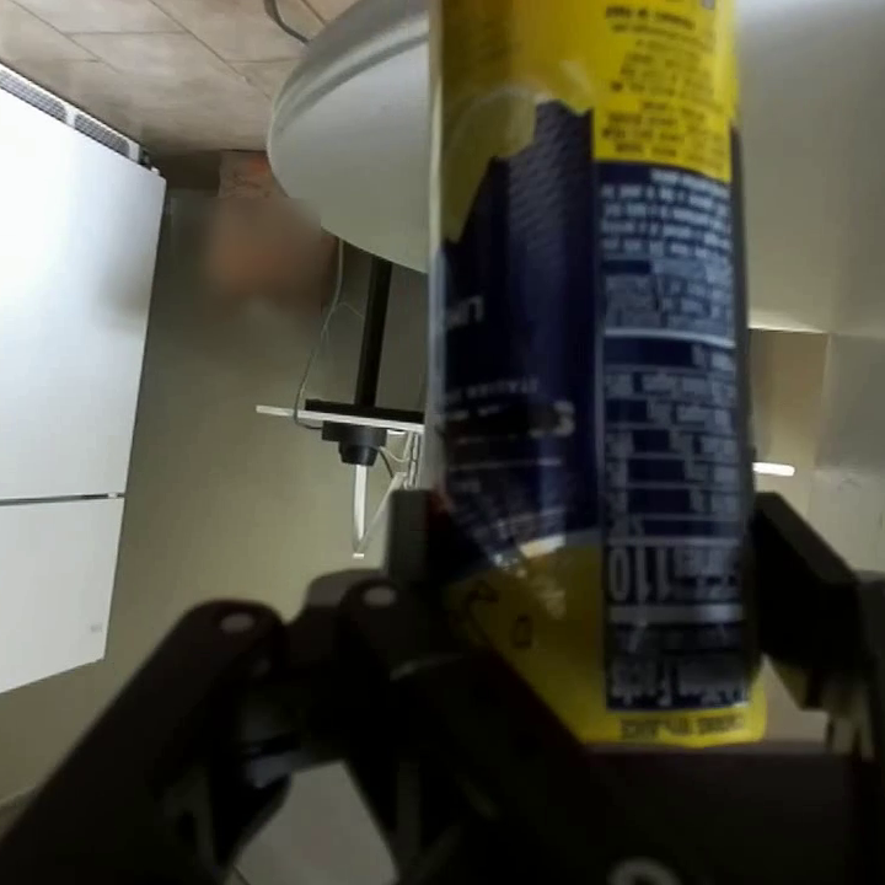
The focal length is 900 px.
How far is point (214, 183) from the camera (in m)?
2.752
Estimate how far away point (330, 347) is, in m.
2.672
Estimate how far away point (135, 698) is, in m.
0.101
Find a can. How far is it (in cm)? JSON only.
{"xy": [586, 409], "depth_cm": 13.7}
